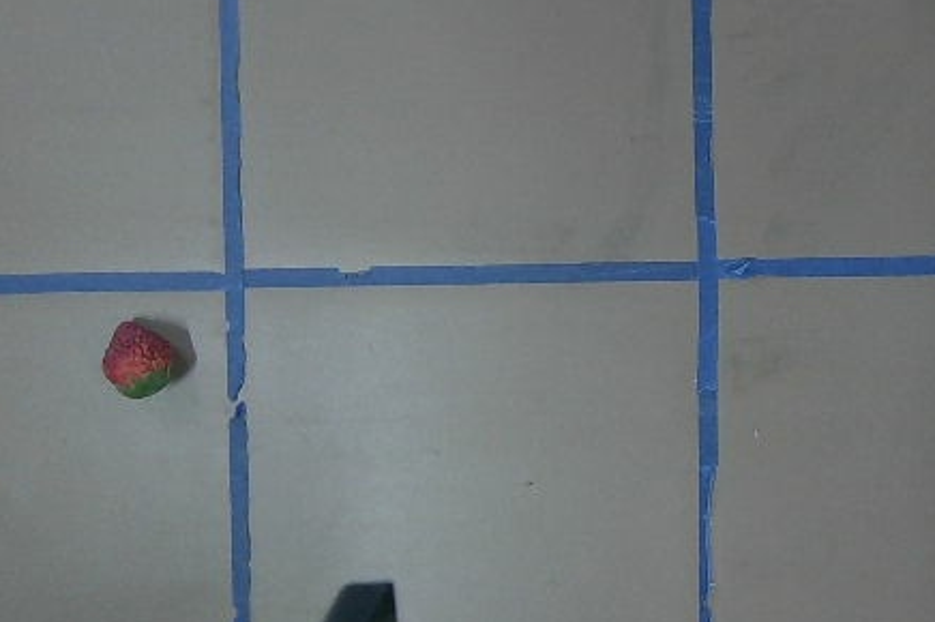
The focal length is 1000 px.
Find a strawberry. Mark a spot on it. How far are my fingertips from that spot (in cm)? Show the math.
Where the fingertips would meet: pixel (693, 602), depth: about 16.0 cm
Strawberry: pixel (140, 359), depth: about 48.7 cm
Forward = object depth - fingertip depth = 48.7 - 16.0 = 32.7 cm
Right of the fingertips: about -24.6 cm
Down from the fingertips: about -0.1 cm
Straight-line distance = sqrt(forward^2 + right^2 + down^2) = sqrt(32.7^2 + (-24.6)^2 + (-0.1)^2) = 40.9 cm
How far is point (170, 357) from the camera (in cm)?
50.2
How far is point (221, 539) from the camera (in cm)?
51.6
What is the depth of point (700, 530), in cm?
51.3
